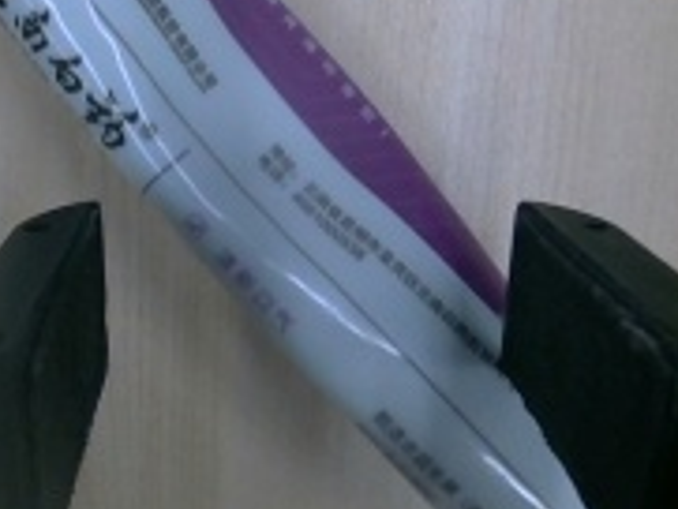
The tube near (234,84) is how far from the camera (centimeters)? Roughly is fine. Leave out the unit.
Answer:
11
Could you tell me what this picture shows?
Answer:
A pale tube with Chinese writing and a purple section lies diagonally on a light wood-look surface, between two dark gripper fingers.
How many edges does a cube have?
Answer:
A cube has 12 edges.
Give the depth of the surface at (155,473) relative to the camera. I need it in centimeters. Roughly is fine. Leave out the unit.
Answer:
14
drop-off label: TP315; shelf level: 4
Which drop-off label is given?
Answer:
The drop-off label is TP315.
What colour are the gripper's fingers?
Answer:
The gripper's fingers are black.
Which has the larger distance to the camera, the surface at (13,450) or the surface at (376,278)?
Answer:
surface at (376,278)
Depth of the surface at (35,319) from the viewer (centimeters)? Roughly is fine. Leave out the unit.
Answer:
7
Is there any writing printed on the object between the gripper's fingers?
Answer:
Yes, it has printed characters on it.
